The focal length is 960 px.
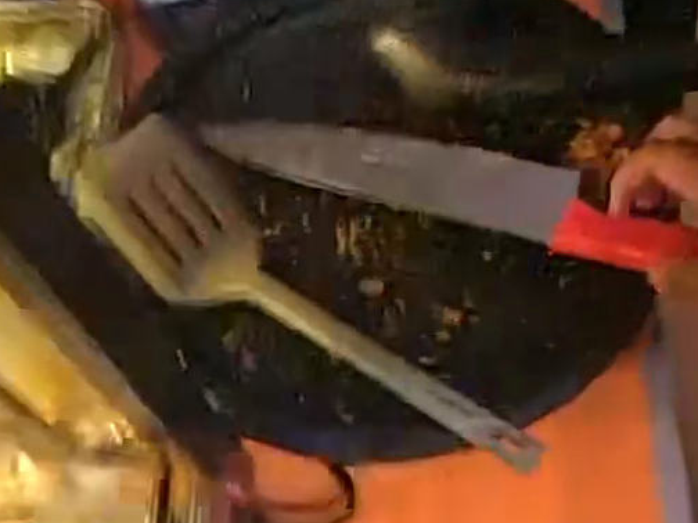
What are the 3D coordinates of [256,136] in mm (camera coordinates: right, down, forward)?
(-57, -79, 633)

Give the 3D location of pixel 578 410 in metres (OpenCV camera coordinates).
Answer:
(0.131, 0.085, 0.537)

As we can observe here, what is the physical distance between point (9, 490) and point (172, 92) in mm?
304

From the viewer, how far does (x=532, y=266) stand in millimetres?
564

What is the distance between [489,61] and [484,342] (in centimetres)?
19.7

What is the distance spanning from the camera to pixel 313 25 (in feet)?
2.16

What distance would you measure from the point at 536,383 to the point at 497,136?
0.598 feet

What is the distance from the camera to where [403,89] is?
2.122 ft

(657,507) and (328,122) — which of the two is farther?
(328,122)

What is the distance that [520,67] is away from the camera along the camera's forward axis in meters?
0.64

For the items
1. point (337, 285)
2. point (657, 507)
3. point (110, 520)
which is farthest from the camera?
point (337, 285)

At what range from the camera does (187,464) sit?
0.43 m

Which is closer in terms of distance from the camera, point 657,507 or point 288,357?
point 657,507

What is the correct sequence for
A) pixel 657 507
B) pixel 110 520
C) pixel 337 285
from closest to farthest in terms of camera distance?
pixel 110 520 → pixel 657 507 → pixel 337 285

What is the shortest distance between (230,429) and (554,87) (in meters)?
0.30

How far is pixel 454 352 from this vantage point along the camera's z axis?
1.827 feet

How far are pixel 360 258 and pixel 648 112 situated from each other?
0.679 feet

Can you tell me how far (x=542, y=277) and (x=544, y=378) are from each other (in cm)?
6.0

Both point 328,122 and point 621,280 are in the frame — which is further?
point 328,122

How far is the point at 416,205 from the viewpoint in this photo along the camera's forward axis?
60.5 cm

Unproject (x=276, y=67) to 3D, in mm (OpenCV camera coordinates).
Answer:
(-46, -127, 659)

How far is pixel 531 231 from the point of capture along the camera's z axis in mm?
567

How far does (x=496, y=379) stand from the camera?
545 millimetres
